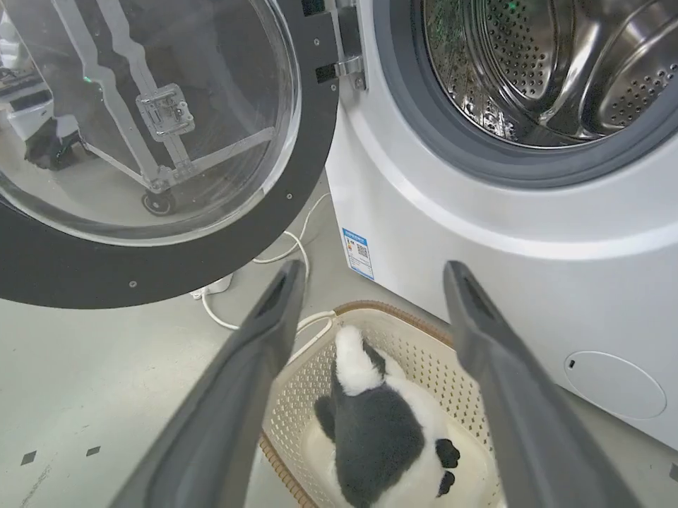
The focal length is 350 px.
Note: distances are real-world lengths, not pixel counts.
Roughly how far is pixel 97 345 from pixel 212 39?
2.301 feet

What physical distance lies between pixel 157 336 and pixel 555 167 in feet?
2.565

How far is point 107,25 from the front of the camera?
0.318 m

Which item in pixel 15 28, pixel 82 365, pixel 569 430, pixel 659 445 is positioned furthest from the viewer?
pixel 82 365

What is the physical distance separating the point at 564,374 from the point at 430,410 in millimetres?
209

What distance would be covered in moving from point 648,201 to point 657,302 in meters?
0.102

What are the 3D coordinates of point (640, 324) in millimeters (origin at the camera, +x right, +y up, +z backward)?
(313, -73, -331)

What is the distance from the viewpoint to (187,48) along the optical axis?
36.2 centimetres

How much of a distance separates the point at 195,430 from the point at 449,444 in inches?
15.26

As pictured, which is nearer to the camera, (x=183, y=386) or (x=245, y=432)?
(x=245, y=432)

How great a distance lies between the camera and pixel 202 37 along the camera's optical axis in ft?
1.198

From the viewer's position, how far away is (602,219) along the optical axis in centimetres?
32.2

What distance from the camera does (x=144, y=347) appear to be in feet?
2.428

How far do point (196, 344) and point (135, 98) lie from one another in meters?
0.502

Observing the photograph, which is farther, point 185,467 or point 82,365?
point 82,365

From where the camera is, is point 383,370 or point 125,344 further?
point 125,344

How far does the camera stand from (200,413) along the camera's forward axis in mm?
66

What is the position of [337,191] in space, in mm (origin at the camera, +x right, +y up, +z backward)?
(-1, 113, -622)

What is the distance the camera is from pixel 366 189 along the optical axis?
0.553 m

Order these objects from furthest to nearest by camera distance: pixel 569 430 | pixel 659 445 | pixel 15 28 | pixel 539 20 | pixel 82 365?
pixel 82 365, pixel 539 20, pixel 659 445, pixel 15 28, pixel 569 430

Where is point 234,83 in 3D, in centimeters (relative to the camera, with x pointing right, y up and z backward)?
(-12.0, 19.6, -40.2)

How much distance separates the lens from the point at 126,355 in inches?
28.81

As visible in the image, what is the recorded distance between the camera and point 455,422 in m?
0.467
